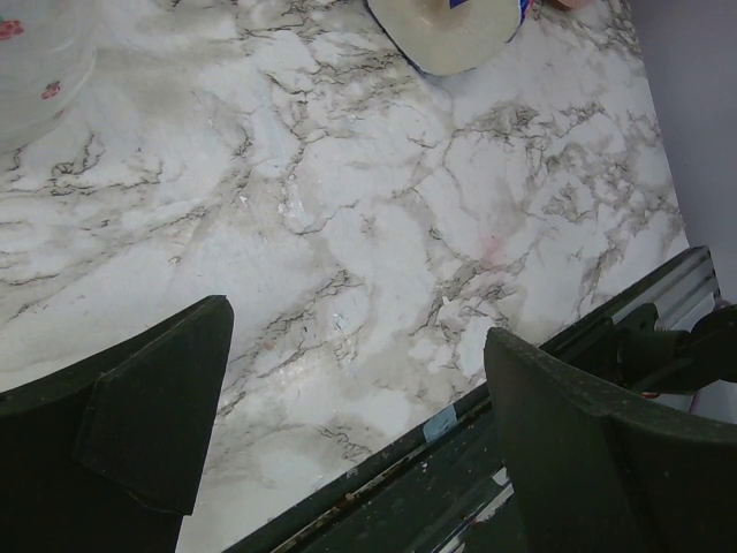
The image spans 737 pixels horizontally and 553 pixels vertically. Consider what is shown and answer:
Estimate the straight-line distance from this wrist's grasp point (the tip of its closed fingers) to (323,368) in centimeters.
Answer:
13.1

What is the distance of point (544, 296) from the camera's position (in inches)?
16.32

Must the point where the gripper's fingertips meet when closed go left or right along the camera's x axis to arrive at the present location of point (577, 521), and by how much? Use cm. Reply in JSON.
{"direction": "right", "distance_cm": 4.5}

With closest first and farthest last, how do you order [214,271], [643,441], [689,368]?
[643,441] < [214,271] < [689,368]

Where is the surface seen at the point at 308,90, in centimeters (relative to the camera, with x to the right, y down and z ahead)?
(-4.1, -12.3, 28.9)

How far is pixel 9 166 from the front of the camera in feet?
0.640

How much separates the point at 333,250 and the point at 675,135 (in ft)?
1.978

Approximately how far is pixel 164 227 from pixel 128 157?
0.125 ft

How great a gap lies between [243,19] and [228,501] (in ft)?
0.900

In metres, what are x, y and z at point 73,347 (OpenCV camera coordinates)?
(-0.134, 0.029, 0.201)

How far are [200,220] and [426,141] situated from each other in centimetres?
18.8

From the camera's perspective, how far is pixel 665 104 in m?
0.631

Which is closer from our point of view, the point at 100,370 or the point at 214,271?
the point at 100,370

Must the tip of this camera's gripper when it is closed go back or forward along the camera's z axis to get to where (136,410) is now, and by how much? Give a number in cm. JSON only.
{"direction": "back", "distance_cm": 5.9}

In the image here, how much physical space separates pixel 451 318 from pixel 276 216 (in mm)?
154

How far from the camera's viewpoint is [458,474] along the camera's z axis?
0.331m

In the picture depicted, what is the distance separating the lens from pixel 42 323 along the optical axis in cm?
19.5

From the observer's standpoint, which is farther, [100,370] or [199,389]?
[199,389]

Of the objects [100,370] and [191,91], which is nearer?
[100,370]

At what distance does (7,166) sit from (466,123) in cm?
31.3

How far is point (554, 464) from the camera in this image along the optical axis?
93 mm

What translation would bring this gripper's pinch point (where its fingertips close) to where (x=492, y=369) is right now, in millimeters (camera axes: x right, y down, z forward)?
(43, 8, -11)

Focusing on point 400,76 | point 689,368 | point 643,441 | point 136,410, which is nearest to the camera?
point 643,441

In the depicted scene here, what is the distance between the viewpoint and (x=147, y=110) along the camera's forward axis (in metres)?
0.231

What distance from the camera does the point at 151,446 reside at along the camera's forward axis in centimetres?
9.6

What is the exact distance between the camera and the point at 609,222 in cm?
50.4

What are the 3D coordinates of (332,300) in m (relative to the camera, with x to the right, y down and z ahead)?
(-0.025, 0.011, 0.283)
